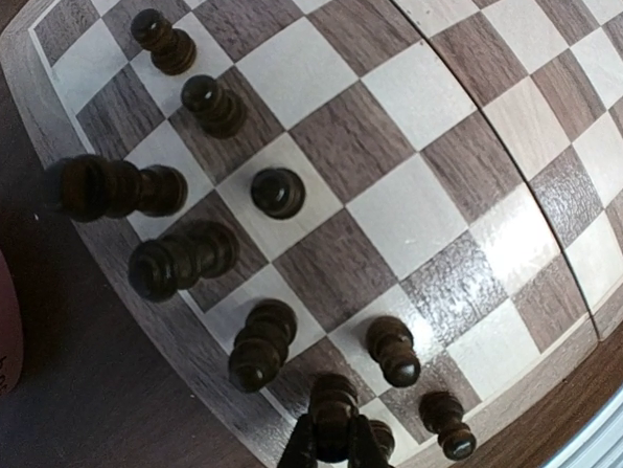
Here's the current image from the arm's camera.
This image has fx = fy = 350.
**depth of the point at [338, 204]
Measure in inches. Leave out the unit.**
4.4

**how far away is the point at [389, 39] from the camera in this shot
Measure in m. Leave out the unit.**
0.106

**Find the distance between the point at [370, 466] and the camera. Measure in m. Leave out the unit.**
0.064

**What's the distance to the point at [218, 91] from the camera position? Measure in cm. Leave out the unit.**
8.7

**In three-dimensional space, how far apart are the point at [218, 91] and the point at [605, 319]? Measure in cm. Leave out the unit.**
16.7

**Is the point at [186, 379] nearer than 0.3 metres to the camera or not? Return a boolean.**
True

